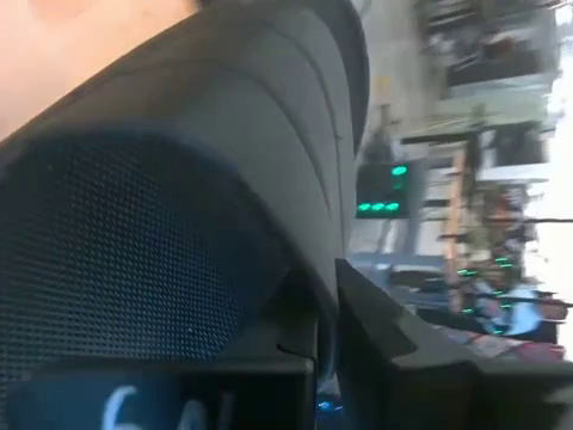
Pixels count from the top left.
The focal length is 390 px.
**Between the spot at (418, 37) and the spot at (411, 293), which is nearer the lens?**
the spot at (411, 293)

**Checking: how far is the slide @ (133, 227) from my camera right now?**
about 0.10 meters

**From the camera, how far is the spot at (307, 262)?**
about 0.08 meters

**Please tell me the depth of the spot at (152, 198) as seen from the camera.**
about 0.10 meters

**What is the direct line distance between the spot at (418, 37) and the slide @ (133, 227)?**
about 5.05 meters

